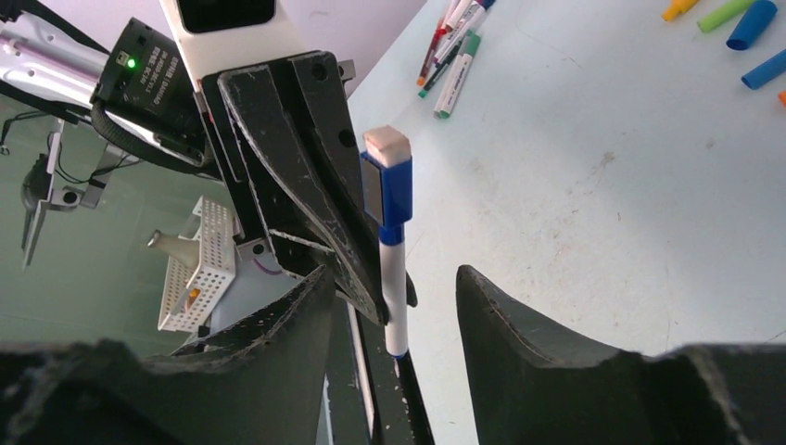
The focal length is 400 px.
Q1. The gripper tips — how far from the blue pen cap near (754, 22)? Measure in centimeters. Roughly is fine.
A1. 33 cm.

